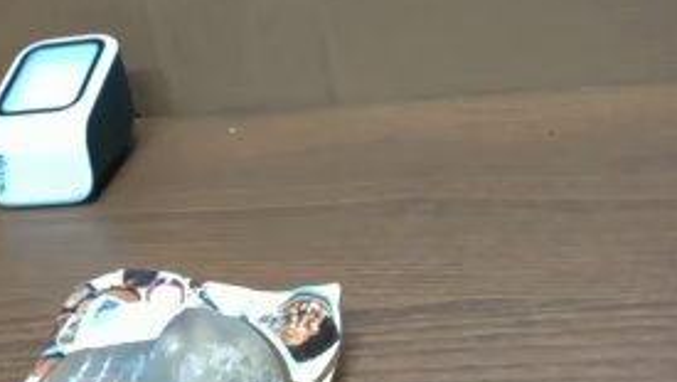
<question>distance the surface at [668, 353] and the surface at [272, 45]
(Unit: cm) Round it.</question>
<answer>roughly 39 cm</answer>
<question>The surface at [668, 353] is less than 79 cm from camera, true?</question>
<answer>yes</answer>
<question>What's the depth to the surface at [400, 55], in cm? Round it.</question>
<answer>roughly 62 cm</answer>
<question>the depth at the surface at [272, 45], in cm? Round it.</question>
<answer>roughly 64 cm</answer>
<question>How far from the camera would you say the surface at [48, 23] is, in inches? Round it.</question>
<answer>roughly 27 in</answer>
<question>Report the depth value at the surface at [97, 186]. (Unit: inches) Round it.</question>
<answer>roughly 22 in</answer>
